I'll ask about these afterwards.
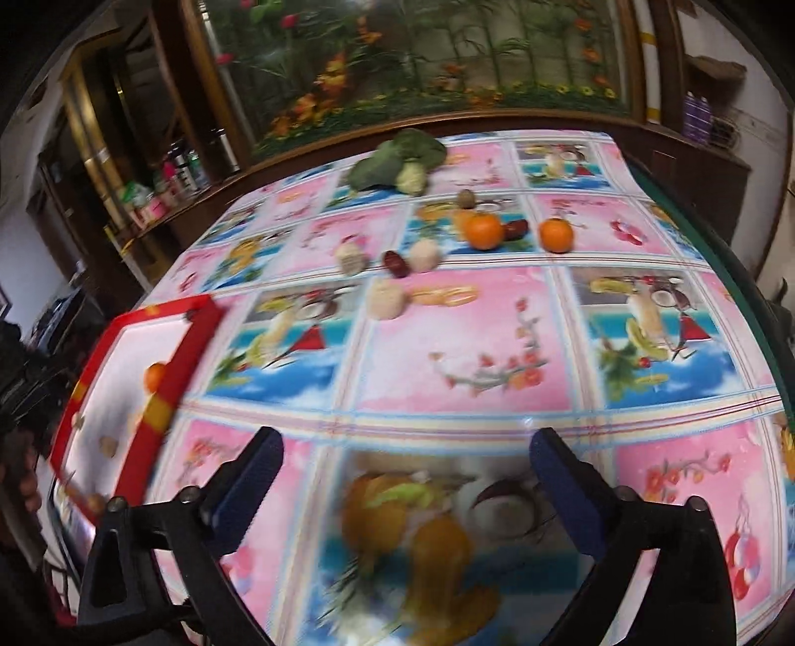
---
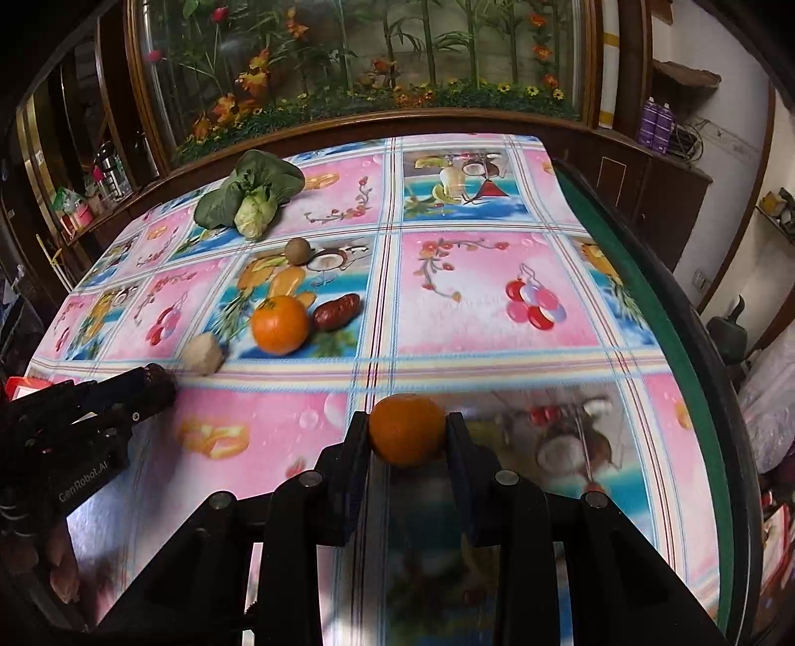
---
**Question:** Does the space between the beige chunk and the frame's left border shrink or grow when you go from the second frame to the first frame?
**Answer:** grow

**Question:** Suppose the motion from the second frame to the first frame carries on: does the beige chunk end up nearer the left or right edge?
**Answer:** right

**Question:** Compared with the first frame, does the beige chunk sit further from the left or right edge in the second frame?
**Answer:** right

